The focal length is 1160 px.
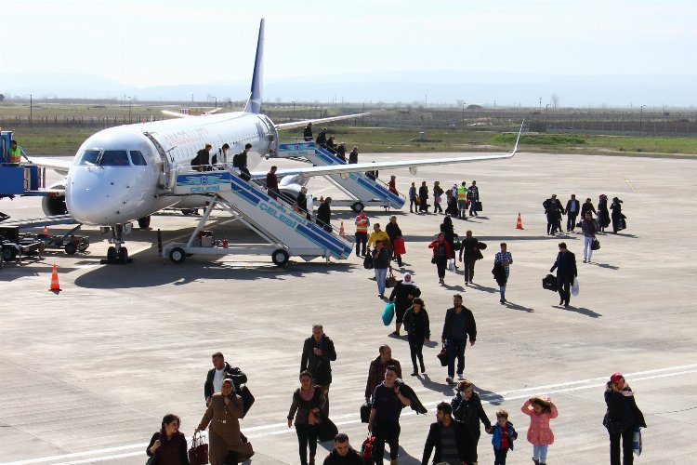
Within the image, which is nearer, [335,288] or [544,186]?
[335,288]

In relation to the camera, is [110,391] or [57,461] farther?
[110,391]

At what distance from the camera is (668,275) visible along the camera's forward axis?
108 feet

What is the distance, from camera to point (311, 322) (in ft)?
84.3

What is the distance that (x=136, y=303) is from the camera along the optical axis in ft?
91.1

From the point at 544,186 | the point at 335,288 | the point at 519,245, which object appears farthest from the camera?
the point at 544,186

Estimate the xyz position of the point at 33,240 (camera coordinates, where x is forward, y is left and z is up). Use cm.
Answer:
(3606, 980, -25)

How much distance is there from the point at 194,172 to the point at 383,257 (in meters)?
8.85

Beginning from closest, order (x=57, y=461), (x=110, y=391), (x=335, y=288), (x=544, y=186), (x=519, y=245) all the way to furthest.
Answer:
1. (x=57, y=461)
2. (x=110, y=391)
3. (x=335, y=288)
4. (x=519, y=245)
5. (x=544, y=186)

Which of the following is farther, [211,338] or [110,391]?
[211,338]

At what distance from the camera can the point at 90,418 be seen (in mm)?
17703

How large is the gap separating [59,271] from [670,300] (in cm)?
1678

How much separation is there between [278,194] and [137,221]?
10896mm

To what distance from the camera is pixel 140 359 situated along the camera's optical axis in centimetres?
2188

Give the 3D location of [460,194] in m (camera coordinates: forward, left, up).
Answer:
(49.28, -4.77, 1.60)

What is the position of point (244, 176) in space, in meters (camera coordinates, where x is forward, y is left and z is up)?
(36.16, 3.24, 1.76)

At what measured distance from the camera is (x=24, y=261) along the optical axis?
34.6 meters

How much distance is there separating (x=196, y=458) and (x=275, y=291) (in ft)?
52.0

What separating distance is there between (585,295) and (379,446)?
15.8 meters

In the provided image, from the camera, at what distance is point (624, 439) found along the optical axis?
602 inches

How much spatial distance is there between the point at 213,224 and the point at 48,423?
2766cm

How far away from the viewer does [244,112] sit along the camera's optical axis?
181 ft

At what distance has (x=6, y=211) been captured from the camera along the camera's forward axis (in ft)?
166
